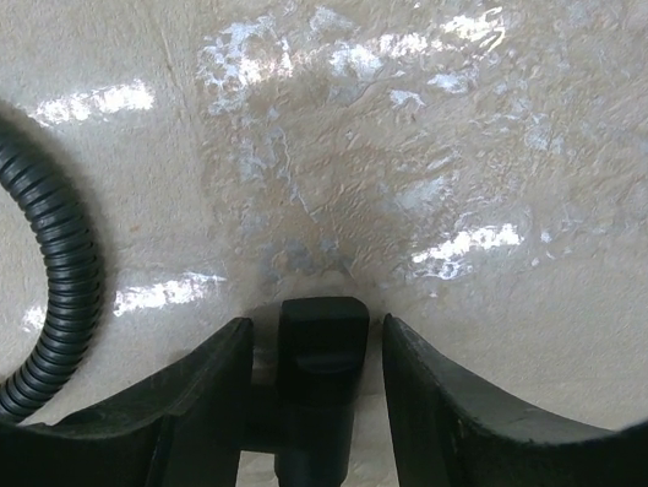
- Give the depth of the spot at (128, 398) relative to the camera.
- ~8.3 cm
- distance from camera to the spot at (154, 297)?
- ~14.7 cm
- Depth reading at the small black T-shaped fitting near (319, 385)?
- ~13.4 cm
